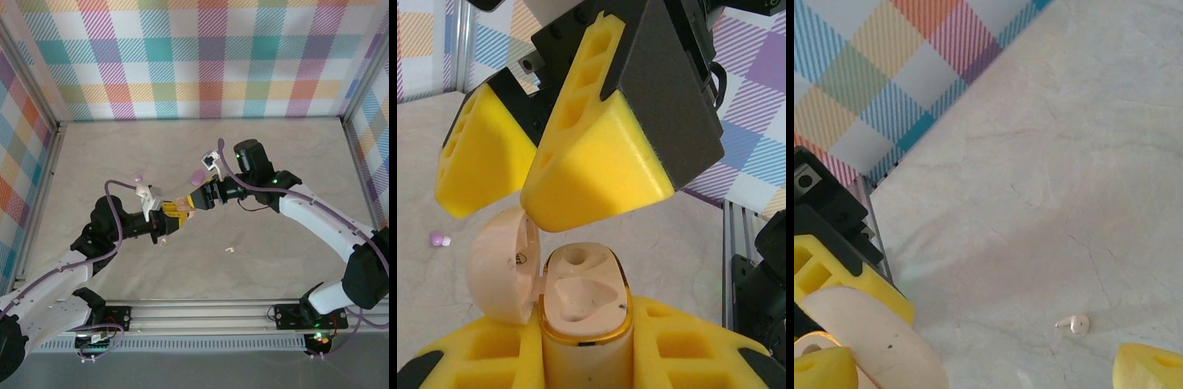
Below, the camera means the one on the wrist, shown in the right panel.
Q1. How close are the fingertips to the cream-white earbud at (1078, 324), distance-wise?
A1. 245 mm.

